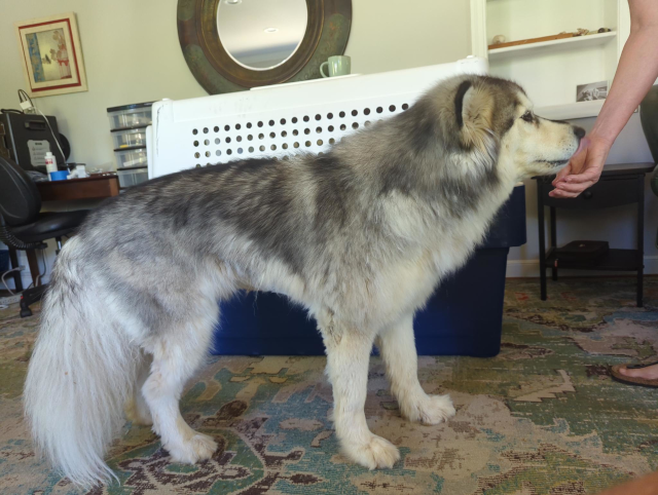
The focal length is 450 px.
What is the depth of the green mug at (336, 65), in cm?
252.0
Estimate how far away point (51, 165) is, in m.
3.60
